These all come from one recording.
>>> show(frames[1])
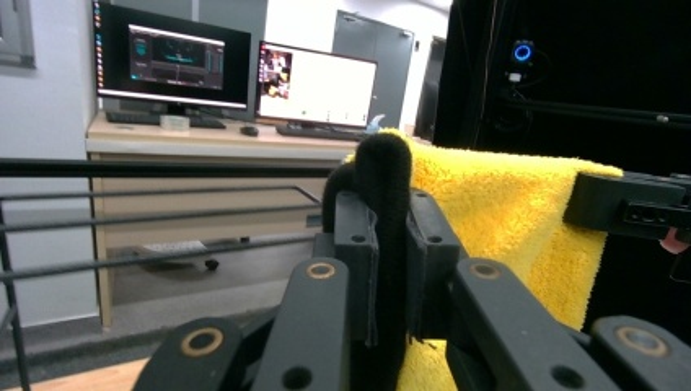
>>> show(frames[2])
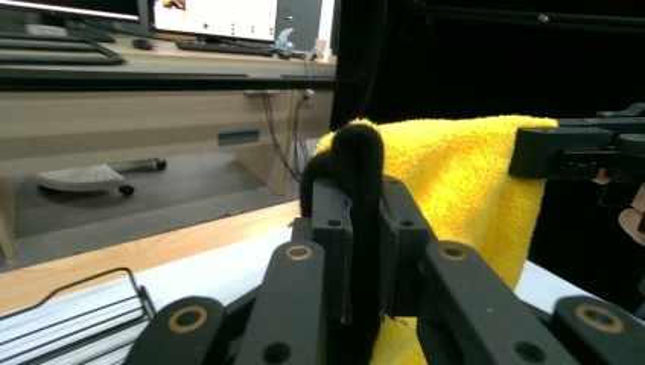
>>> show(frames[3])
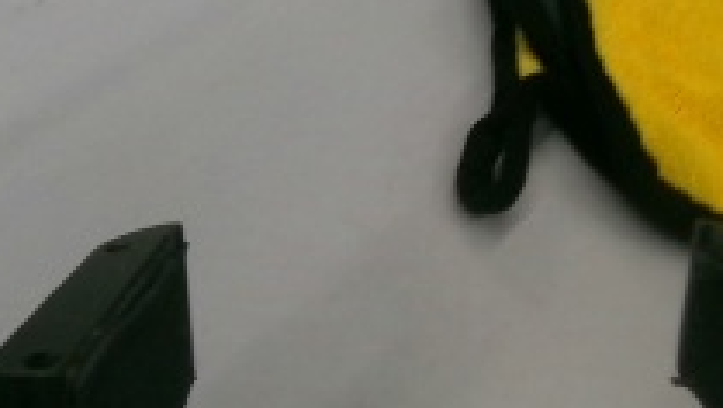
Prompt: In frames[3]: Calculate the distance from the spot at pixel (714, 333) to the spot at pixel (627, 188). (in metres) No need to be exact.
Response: 0.1 m

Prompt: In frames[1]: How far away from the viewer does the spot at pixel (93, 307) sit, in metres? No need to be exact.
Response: 1.3 m

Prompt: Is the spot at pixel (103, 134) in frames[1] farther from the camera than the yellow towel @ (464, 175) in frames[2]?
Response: yes

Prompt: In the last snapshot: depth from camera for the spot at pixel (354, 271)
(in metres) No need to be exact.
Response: 0.2 m

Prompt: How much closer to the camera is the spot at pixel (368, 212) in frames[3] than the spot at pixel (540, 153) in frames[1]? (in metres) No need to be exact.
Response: 1.2 m

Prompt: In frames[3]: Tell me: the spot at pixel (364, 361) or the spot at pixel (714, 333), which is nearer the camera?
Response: the spot at pixel (714, 333)

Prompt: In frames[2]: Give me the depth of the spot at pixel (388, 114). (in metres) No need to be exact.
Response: 1.6 m

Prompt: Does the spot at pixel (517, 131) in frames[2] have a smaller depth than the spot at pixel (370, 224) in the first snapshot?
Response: no

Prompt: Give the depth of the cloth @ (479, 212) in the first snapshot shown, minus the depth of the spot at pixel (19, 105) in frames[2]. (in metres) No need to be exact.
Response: -0.9 m

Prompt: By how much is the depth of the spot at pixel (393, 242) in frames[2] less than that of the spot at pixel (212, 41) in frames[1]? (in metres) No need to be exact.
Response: 1.5 m

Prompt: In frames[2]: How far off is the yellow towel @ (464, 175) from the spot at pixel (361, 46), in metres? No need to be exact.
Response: 1.4 m

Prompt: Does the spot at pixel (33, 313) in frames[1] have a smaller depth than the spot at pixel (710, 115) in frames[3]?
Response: no

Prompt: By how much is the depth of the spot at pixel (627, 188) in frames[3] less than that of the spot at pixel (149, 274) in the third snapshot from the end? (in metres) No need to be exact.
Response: 1.5 m

